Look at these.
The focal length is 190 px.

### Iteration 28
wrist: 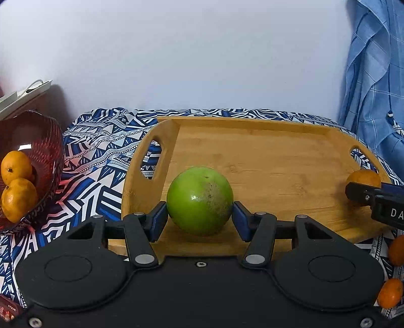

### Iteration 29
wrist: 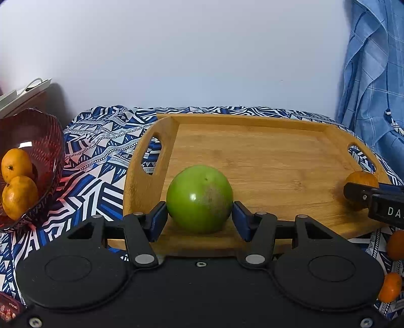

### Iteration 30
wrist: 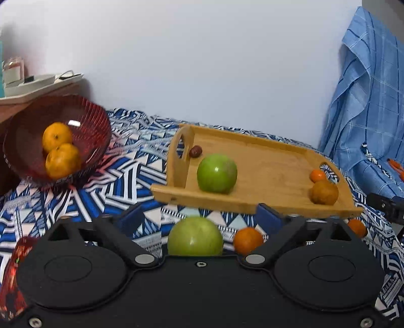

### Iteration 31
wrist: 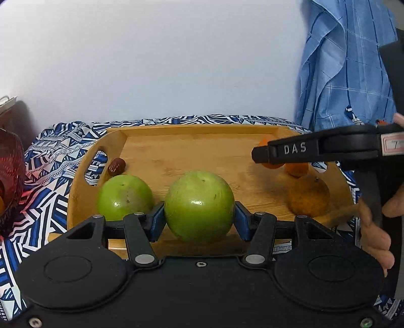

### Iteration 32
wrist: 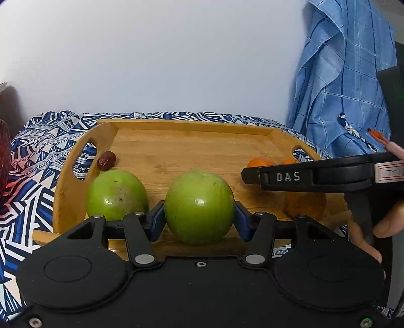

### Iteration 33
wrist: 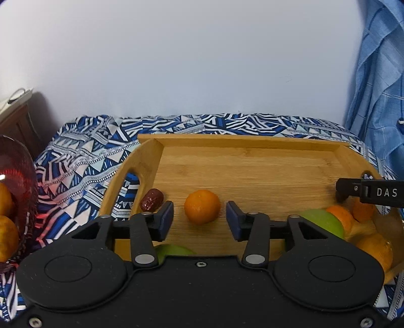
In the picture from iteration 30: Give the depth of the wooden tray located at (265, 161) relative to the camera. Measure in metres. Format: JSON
{"estimate_m": 0.386}
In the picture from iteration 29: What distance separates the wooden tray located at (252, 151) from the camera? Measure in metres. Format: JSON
{"estimate_m": 0.270}
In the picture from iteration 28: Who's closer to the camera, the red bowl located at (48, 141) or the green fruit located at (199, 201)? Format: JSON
{"estimate": "green fruit"}
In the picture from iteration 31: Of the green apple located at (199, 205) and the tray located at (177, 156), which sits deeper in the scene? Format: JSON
{"estimate": "tray"}
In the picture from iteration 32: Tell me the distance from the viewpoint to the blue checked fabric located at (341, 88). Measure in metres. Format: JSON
{"estimate_m": 0.485}
